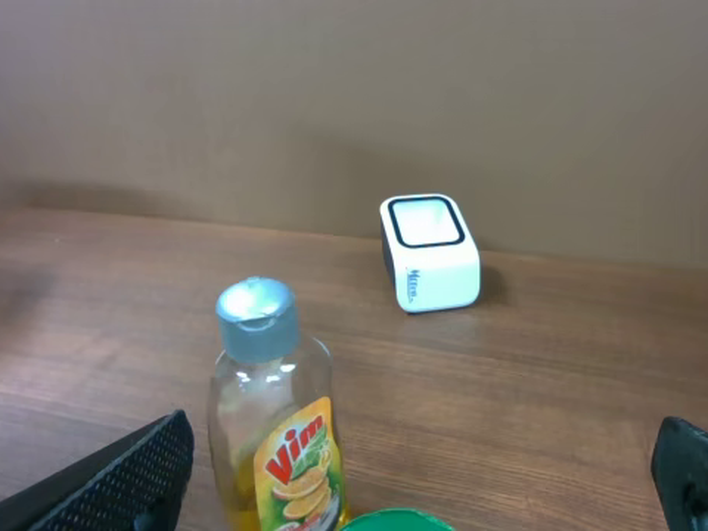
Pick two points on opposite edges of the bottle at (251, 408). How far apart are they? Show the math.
True size ≈ 5.3 cm
Edge pixels: (208, 413), (331, 399)
Size in the image = √((331 - 208)² + (413 - 399)²) = 124 px
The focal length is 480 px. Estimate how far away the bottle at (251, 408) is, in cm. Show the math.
Distance from the camera = focal length · true size / size in the image = 480 · 5.3 / 124 = 20.5 cm
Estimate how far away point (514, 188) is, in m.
0.595
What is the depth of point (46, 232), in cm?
69.6
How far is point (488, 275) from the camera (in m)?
0.577
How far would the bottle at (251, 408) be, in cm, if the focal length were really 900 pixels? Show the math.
Distance from the camera = focal length · true size / size in the image = 900 · 5.3 / 124 = 38.5 cm
